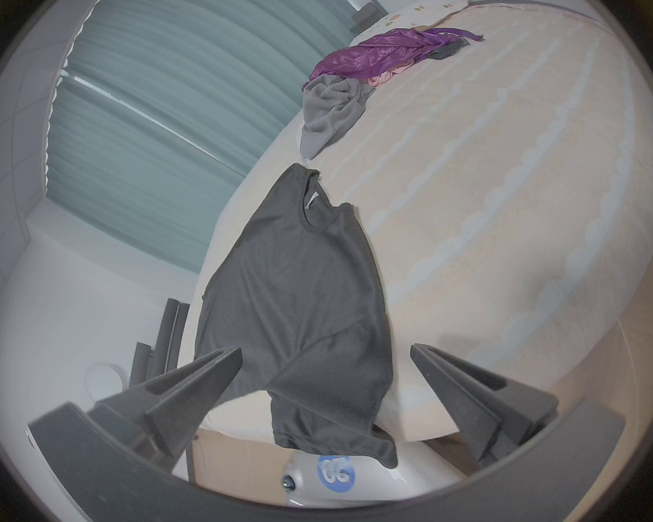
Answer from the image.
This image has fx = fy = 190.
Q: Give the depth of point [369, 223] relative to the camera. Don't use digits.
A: Twenty centimetres
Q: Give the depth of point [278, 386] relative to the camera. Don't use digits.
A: Eighteen centimetres
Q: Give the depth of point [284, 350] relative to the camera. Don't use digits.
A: Twenty-one centimetres
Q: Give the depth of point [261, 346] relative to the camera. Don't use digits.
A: Twenty-five centimetres
